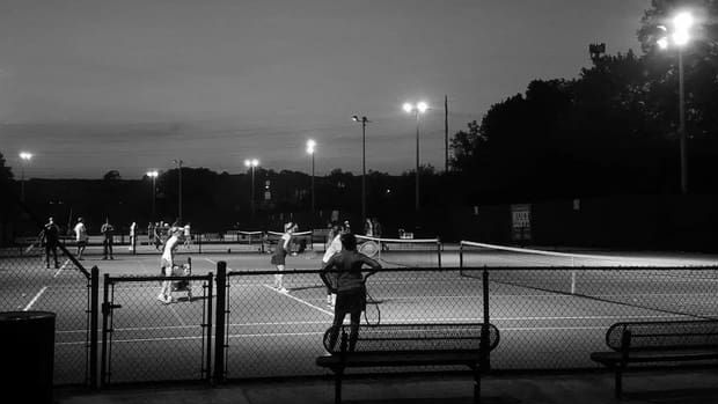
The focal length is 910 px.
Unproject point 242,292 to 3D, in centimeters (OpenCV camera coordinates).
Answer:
(-310, 240, 2405)

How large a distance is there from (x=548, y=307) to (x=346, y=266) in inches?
336

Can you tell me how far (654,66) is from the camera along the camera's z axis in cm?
6097

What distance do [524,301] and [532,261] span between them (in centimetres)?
2185

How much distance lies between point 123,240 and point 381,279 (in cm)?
5222

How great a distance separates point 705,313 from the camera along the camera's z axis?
1903 centimetres

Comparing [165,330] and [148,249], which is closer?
[165,330]

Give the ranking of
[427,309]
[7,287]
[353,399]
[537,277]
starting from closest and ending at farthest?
[353,399], [427,309], [7,287], [537,277]

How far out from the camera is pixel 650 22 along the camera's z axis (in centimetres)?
6379

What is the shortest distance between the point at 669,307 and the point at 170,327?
435 inches

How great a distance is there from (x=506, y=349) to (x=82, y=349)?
249 inches

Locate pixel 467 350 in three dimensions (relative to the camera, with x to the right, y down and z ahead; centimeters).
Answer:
(111, 152, 948)

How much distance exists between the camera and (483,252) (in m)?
56.4

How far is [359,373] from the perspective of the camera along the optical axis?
34.2 feet

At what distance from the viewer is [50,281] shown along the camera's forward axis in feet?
92.1

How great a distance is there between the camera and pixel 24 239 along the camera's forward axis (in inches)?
2783

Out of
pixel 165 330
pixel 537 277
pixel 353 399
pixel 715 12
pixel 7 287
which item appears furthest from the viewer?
pixel 715 12

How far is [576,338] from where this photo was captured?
15.0 metres

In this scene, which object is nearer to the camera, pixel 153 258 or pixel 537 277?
pixel 537 277

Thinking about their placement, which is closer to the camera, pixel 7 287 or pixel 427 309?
pixel 427 309

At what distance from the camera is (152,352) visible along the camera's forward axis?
1323 cm

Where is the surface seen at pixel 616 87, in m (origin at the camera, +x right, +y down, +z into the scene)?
(20.52, -9.18, 73.14)

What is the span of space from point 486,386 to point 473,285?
54.3ft
